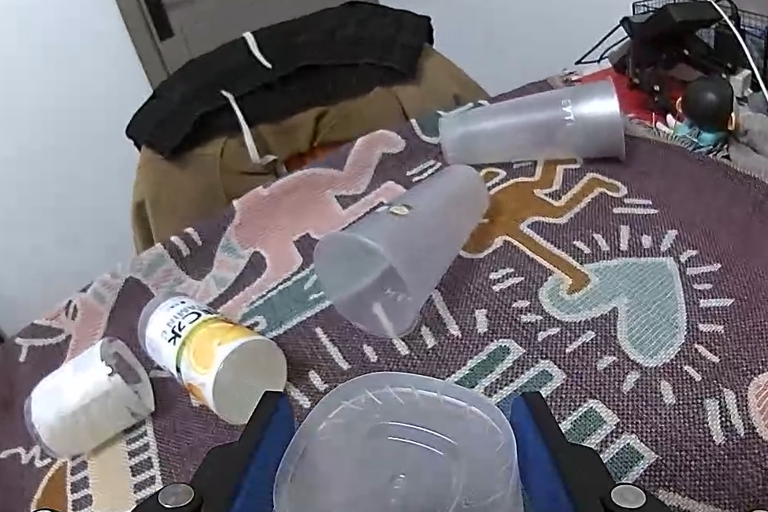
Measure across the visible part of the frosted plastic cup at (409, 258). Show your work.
Physical size: about 14.2 cm
Opposite edges: (331, 303), (481, 218)
Apparent size = sqrt((481 - 331)^2 + (303 - 218)^2) = 172 px
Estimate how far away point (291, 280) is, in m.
0.43
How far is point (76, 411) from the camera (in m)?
0.29
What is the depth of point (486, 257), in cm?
39.5
